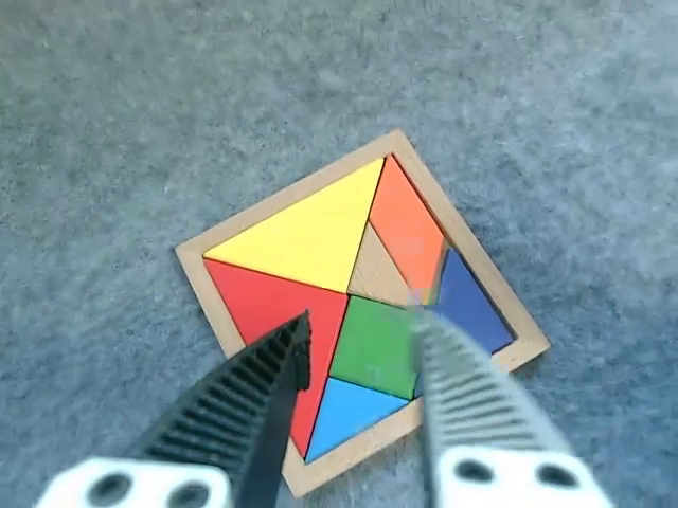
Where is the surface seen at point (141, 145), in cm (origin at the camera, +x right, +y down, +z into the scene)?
(-10.1, -5.5, 24.5)

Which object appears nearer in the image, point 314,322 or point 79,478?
point 79,478

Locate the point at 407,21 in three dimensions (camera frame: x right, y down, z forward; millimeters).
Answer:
(36, -123, 255)

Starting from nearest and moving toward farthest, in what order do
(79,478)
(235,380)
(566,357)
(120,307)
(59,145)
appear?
1. (79,478)
2. (235,380)
3. (566,357)
4. (120,307)
5. (59,145)

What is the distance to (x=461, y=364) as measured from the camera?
0.100m

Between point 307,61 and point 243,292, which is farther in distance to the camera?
point 307,61

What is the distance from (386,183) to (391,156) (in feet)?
0.048

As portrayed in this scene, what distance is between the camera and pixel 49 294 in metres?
0.226

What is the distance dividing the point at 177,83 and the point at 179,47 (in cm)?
2.3

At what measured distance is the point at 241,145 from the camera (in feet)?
0.791

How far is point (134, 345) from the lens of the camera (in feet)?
0.708

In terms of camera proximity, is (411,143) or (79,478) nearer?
(79,478)

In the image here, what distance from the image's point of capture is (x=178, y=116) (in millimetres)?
248

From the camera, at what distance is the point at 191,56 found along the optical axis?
25.8cm

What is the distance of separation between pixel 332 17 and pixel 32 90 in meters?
0.167

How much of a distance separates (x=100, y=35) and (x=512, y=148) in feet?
0.753

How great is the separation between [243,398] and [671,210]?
8.31 inches

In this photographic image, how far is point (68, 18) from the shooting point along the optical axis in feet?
0.891

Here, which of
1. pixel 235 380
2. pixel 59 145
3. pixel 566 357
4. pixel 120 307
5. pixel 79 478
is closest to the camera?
pixel 79 478

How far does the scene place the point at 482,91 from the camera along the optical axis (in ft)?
0.784

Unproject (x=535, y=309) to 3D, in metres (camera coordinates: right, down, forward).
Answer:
(0.085, 0.024, 0.207)

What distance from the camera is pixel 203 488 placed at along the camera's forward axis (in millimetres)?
72

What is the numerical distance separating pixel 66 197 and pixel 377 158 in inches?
6.14
